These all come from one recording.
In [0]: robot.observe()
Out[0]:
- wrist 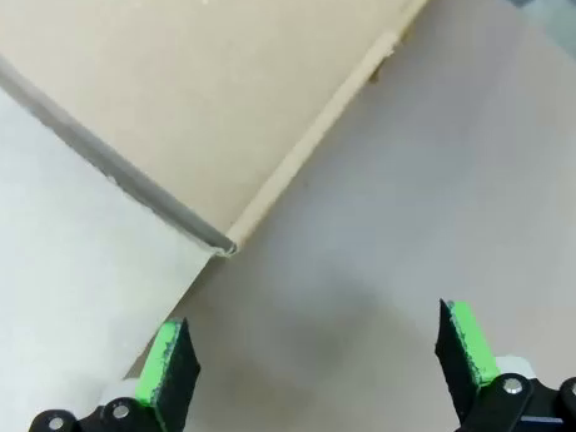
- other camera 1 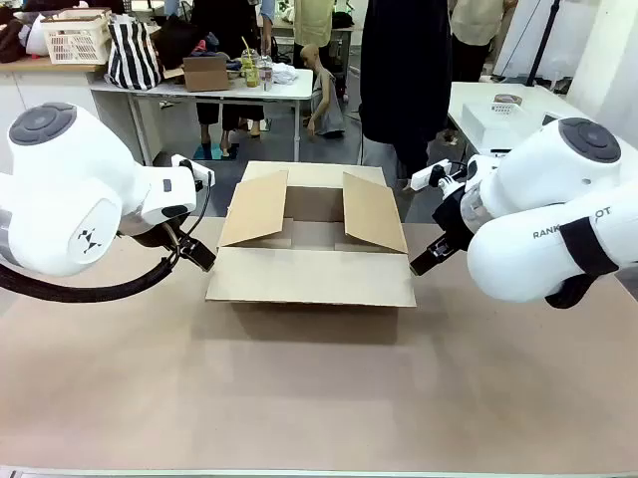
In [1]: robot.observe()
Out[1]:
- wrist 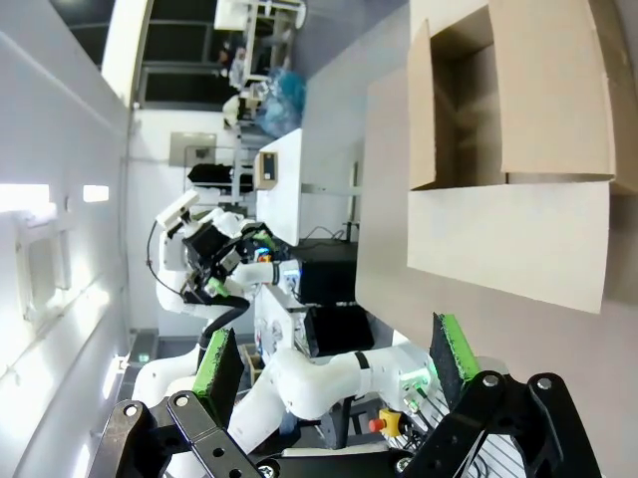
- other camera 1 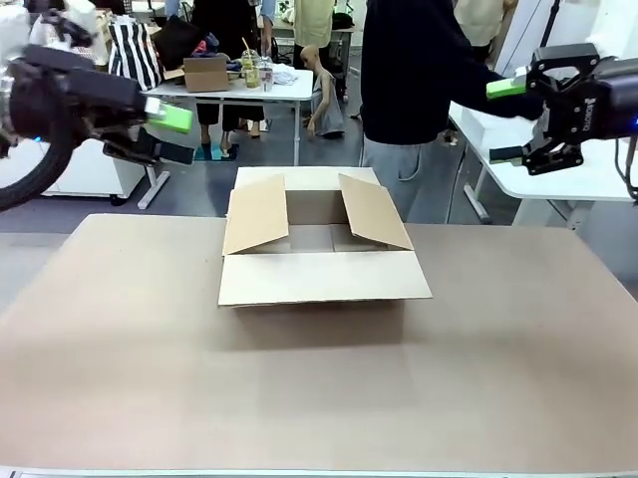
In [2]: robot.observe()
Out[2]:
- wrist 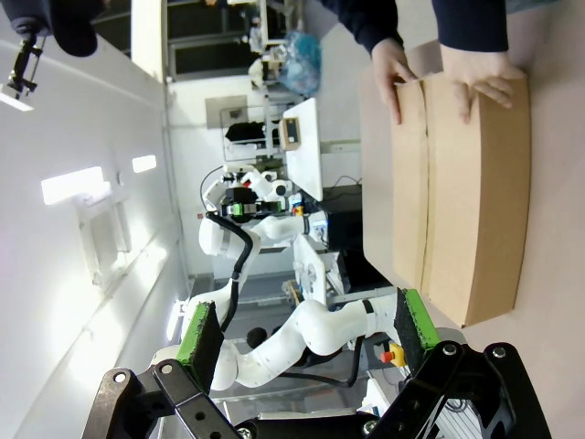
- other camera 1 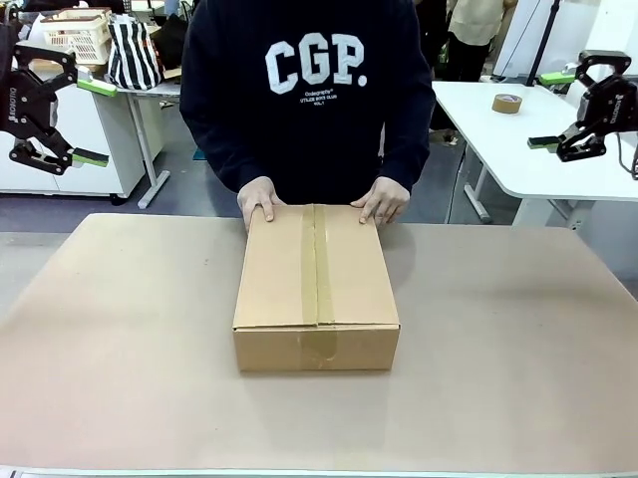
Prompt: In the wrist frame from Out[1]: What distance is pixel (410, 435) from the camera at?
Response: 89.4 cm.

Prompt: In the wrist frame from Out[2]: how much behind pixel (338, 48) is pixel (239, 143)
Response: 260.6 cm.

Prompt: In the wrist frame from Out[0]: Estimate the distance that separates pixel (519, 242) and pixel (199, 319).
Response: 20.2 cm.

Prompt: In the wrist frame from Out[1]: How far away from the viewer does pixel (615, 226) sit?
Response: 32.4 cm.

